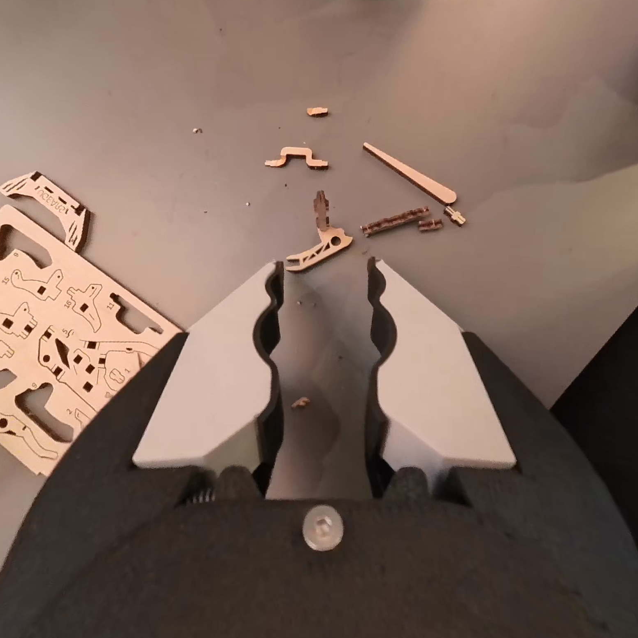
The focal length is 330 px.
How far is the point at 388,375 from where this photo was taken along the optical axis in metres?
0.080

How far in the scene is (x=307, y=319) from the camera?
16.0 cm

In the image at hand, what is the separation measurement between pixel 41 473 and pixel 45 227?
0.123 meters

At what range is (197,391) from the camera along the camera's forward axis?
7.7 centimetres

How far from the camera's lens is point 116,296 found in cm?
16.8

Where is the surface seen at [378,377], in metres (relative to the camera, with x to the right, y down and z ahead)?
(0.014, 0.013, 0.080)

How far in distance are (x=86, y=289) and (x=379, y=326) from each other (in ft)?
0.491

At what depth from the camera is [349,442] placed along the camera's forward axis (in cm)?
15.4

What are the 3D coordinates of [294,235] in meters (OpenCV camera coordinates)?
(-0.012, -0.043, 0.164)

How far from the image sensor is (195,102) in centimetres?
17.5

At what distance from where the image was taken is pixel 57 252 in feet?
0.557

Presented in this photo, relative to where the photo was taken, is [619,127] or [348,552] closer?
[348,552]

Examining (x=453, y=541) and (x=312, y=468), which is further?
(x=312, y=468)

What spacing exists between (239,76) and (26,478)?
0.748 ft

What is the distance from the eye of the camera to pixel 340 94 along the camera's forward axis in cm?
16.8

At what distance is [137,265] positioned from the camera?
0.557ft

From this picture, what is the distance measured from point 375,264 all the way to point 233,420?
7.8 centimetres

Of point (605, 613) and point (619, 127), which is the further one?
point (619, 127)

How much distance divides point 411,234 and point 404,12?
12.6 cm

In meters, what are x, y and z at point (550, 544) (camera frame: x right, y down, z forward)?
(0.036, 0.034, 0.053)

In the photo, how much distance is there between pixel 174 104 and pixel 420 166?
0.138m
